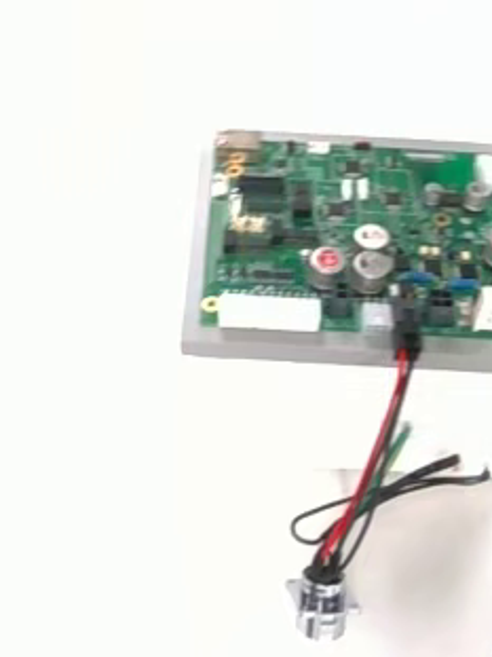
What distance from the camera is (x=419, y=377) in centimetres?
45.3

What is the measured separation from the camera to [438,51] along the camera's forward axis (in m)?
0.812

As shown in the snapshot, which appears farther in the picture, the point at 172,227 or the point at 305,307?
the point at 172,227

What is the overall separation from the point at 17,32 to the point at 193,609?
58.7 cm

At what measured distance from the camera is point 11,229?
65.2 centimetres

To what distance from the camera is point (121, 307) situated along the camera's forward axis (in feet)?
2.016

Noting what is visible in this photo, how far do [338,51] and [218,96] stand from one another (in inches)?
5.50

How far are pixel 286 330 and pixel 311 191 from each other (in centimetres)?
10.5

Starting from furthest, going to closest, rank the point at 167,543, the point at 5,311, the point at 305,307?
the point at 5,311, the point at 167,543, the point at 305,307

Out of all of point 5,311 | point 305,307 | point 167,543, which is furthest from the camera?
point 5,311

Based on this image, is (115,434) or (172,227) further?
(172,227)

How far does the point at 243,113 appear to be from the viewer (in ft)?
2.445

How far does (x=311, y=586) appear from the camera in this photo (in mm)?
454

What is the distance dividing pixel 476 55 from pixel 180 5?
1.008 feet

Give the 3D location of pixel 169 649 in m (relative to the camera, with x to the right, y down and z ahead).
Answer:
(-0.043, 0.180, 0.480)

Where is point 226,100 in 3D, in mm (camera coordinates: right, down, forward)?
(-18, -212, 754)

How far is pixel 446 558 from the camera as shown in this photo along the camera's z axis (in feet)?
1.693

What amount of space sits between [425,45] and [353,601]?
56.1 cm

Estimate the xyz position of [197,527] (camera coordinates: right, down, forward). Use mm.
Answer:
(-30, 121, 519)

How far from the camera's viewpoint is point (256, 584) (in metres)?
0.502

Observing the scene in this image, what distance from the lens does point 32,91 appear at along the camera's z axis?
2.467 ft

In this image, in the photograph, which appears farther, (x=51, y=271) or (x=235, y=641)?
(x=51, y=271)

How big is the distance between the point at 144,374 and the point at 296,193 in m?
0.176
